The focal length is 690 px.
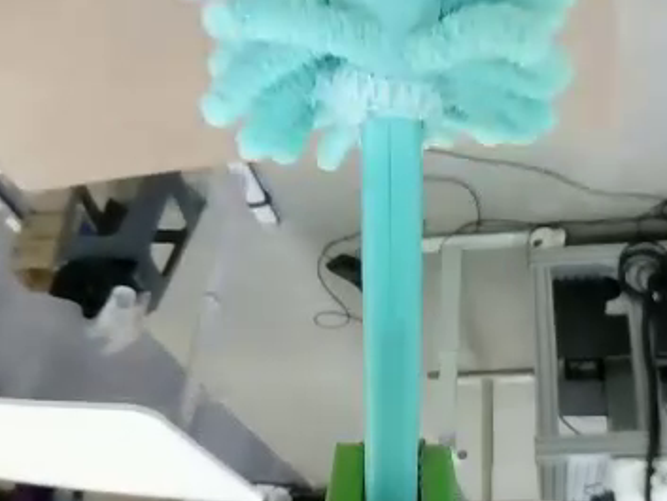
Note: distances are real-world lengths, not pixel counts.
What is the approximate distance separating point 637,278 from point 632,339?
7.45 inches

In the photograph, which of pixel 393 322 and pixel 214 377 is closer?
pixel 393 322

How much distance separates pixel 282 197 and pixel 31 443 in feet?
3.416

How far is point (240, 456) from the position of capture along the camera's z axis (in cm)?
405.6

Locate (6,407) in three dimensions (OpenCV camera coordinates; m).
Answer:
(-0.734, 0.338, 1.383)

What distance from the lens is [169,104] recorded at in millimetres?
582

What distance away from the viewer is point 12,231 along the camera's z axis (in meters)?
2.467

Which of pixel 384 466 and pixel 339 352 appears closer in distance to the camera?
pixel 384 466

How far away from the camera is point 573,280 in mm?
1932

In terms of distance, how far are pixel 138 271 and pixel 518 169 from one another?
1.067 m

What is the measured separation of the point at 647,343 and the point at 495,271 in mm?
664

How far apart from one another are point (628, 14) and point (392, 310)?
150.9cm

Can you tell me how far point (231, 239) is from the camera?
2.322m

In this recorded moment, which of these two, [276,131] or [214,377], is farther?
[214,377]

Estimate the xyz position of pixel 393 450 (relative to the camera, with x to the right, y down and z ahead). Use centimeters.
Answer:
(1.0, 3.4, 11.3)

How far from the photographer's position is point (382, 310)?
0.362 feet

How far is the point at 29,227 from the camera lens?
2.294 meters

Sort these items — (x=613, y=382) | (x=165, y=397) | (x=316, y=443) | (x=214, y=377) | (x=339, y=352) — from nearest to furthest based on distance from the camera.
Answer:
(x=613, y=382), (x=339, y=352), (x=214, y=377), (x=165, y=397), (x=316, y=443)

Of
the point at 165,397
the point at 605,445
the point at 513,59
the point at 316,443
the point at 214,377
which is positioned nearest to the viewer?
the point at 513,59

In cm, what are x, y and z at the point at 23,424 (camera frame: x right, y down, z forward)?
(-73.0, 39.4, 145.6)

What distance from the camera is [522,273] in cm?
221.7

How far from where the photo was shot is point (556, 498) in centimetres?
187.4

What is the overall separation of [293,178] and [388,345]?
6.372 feet
